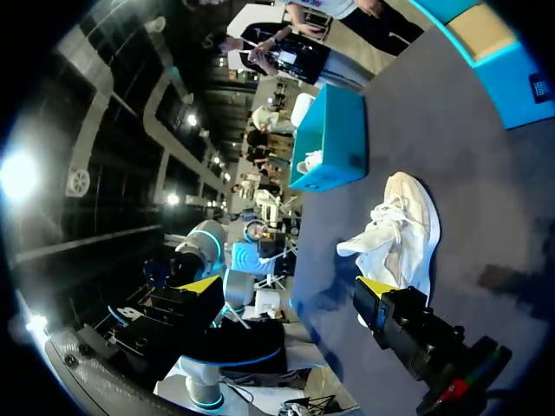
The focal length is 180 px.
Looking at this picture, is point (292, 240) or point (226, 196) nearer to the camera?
point (292, 240)

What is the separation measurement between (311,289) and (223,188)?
7551 mm

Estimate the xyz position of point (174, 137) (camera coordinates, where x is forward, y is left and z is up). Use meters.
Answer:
(5.581, 4.424, 2.916)

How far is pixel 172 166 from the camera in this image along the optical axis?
5773mm

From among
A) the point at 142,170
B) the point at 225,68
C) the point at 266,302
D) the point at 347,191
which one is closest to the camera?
the point at 347,191

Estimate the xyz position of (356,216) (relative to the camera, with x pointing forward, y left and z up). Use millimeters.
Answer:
(511, -197, -9)

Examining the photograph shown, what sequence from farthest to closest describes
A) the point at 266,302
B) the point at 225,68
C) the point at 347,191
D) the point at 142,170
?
the point at 225,68 > the point at 142,170 > the point at 266,302 > the point at 347,191

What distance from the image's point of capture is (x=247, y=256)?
3225 millimetres

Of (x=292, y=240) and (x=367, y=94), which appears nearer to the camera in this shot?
(x=367, y=94)

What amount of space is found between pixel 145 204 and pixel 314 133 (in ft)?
20.97

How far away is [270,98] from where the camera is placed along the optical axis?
18.934 feet

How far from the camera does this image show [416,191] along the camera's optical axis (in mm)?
255

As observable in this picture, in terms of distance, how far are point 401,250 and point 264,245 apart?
8.727ft

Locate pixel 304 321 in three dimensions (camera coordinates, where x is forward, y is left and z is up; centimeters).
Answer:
(76.0, -7.2, -51.5)

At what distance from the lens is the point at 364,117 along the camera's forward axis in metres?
0.49

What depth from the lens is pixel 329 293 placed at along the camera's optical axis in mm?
595

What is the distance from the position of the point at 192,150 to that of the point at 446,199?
827.6cm

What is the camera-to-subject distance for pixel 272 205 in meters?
3.30

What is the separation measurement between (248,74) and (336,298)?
303.89 inches

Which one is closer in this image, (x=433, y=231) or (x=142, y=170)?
(x=433, y=231)

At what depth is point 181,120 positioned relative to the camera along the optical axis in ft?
18.46

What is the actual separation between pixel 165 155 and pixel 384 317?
733.6 cm

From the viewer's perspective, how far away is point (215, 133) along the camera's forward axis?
24.173 feet
